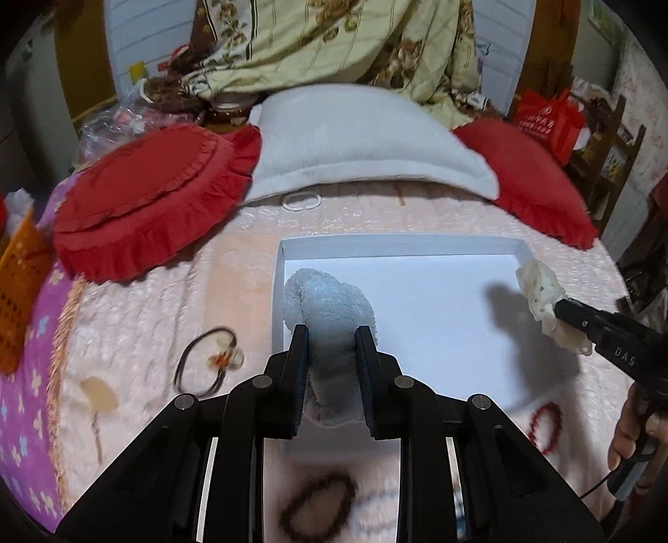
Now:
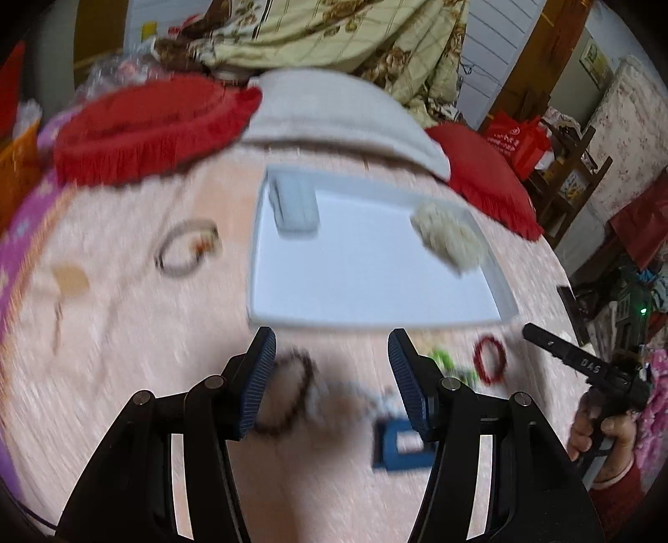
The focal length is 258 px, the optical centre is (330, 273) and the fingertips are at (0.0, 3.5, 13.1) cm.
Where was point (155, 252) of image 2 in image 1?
[172, 369]
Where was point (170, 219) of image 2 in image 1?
[182, 324]
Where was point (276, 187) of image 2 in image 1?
[297, 291]
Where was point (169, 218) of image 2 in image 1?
[182, 323]
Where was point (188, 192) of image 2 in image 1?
[197, 283]
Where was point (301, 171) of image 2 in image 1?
[324, 242]
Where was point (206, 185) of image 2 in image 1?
[215, 272]
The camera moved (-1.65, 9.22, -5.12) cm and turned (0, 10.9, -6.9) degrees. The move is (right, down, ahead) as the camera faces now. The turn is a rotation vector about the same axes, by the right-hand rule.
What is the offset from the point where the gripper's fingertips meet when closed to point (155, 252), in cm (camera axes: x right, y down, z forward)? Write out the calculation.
Same point in image 1: (172, 369)
Lens distortion: too large to triangulate
Depth by eye ≈ 21.6 cm
Right of the camera ≈ -17.7 cm
Down from the camera ≈ -2.2 cm
From the fingertips = (right, down, depth) − fingertips = (-17.7, -2.2, 21.6) − (0.0, 3.5, 13.1) = (-17.7, -5.7, 8.5) cm
Is that point where the fingertips would close? no
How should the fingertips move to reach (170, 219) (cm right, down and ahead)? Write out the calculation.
Same point in image 1: (182, 324)
Lens distortion: too large to triangulate
Depth by eye ≈ 23.8 cm
Right of the camera ≈ -17.5 cm
Down from the camera ≈ -5.9 cm
From the fingertips = (right, down, depth) − fingertips = (-17.5, -5.9, 23.8) − (0.0, 3.5, 13.1) = (-17.5, -9.4, 10.7) cm
Is that point where the fingertips would close? no
